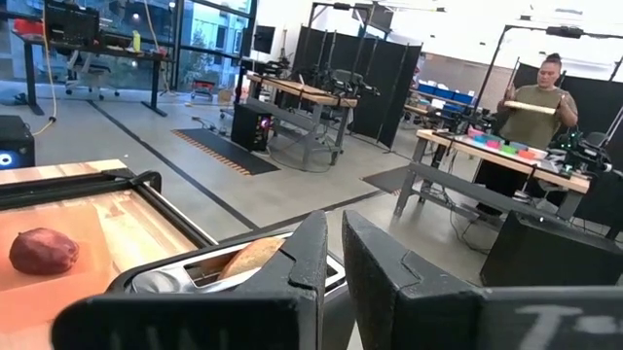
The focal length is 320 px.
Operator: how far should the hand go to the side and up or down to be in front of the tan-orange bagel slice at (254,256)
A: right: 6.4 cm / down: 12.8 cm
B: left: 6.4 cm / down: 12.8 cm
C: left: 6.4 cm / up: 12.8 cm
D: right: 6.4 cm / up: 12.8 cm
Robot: B
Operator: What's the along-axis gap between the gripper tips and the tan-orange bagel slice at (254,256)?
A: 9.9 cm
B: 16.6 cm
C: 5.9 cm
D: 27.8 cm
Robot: B
